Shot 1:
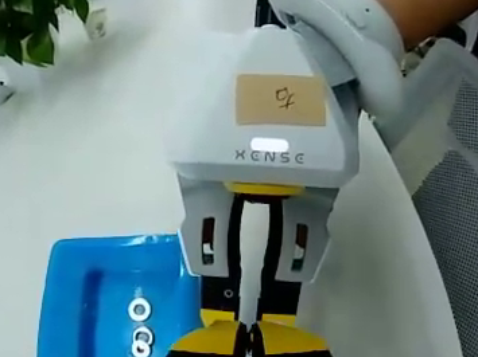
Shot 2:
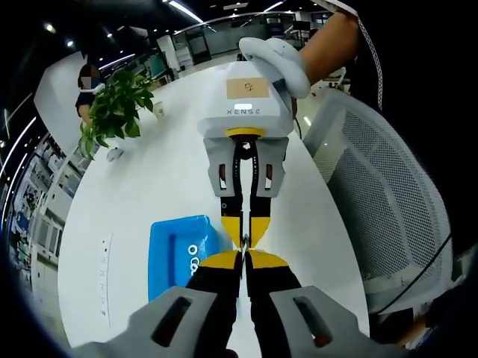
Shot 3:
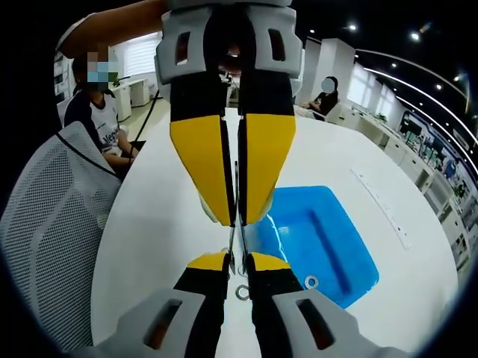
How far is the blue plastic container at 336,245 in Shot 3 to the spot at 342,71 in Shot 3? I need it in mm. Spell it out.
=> Four thousand six hundred seventy-nine millimetres.
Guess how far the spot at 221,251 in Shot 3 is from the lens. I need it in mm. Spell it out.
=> One hundred eighty-one millimetres.
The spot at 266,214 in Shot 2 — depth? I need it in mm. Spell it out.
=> One hundred sixty millimetres.
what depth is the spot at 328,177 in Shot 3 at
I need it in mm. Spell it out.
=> Three hundred thirty-four millimetres.
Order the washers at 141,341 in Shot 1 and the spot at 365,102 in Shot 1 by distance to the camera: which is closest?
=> The spot at 365,102 in Shot 1.
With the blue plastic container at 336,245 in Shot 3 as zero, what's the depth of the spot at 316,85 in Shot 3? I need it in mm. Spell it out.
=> Three thousand ninety-two millimetres.
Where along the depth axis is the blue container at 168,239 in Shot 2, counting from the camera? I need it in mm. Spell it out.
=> Two hundred eighty millimetres.
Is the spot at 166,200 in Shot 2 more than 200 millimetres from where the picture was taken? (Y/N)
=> Y.
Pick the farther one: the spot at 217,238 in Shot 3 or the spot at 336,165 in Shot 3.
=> The spot at 336,165 in Shot 3.
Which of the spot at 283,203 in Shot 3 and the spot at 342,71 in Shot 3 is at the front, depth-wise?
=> The spot at 283,203 in Shot 3.
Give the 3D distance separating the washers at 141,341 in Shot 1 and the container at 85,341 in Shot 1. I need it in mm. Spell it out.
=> Fifty-five millimetres.
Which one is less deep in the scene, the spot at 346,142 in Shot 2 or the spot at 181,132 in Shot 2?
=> The spot at 346,142 in Shot 2.
